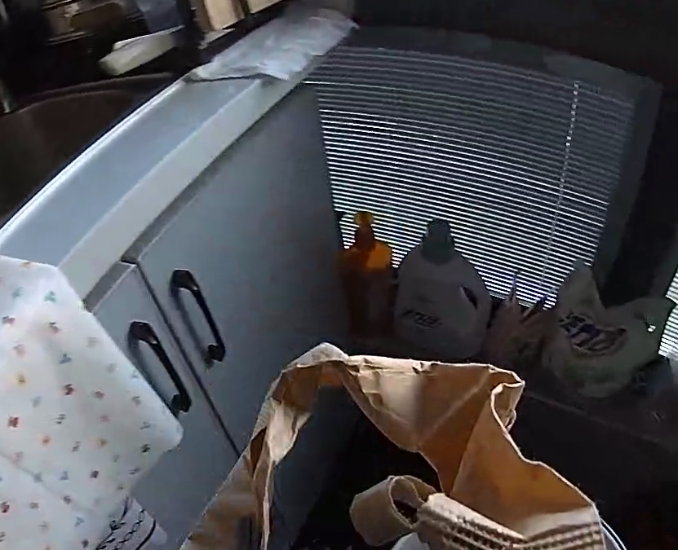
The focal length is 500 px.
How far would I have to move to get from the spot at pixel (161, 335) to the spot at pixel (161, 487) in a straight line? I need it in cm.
Somewhere around 16.6 cm.

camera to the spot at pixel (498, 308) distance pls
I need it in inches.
About 32.5 in.

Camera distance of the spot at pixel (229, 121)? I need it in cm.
The spot at pixel (229, 121) sits about 42.2 cm away.

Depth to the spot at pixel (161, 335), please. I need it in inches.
Somewhere near 16.2 in.

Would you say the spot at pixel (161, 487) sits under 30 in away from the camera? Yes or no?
Yes.

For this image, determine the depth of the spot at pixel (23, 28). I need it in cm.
It's about 52.5 cm away.

